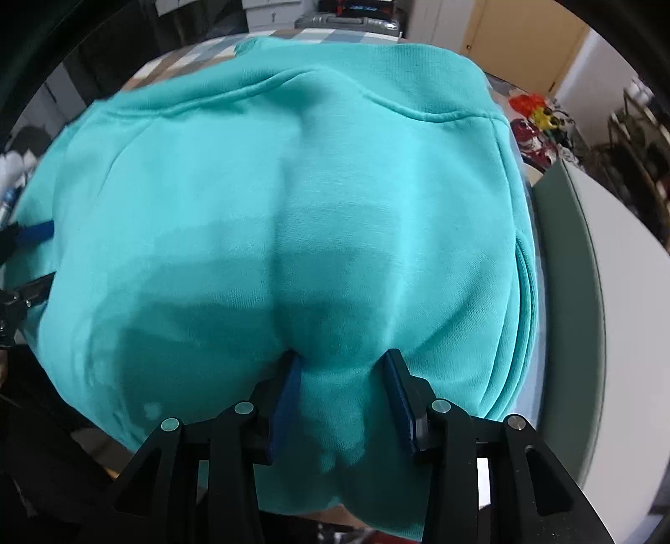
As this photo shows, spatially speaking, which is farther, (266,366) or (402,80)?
(402,80)

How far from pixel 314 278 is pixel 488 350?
85 millimetres

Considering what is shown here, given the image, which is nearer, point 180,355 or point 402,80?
point 180,355

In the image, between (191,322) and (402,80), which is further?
(402,80)

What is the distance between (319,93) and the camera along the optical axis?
115 mm

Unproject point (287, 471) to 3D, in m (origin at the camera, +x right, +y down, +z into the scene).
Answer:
(-0.025, 0.080, 0.093)

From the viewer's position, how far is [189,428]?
66 mm

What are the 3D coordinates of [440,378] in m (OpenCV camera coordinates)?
(0.043, 0.039, 0.105)

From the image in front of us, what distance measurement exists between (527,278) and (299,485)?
0.16 m

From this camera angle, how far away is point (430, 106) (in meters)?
0.14

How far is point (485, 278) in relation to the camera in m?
0.11

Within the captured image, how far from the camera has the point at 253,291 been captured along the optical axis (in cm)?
10.4

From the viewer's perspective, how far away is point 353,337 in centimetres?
9.8

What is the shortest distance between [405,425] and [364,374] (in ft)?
0.11

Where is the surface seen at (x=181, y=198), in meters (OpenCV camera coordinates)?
(-0.088, -0.051, 0.115)

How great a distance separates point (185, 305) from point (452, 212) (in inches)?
5.47

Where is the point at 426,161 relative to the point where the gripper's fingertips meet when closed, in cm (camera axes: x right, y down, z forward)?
(4.7, -11.1, 0.1)

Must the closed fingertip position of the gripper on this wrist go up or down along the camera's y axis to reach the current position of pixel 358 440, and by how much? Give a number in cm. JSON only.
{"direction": "down", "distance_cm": 2.5}

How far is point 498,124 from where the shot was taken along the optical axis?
13.6cm

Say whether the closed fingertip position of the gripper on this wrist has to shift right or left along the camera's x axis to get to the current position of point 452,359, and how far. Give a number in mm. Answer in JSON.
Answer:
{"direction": "right", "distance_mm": 48}

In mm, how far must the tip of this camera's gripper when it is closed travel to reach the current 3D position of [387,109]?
153

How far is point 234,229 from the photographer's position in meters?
0.11

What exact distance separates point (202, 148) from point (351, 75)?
0.11 m

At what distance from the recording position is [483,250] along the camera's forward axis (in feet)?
0.38

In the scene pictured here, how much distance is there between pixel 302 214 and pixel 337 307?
0.137ft
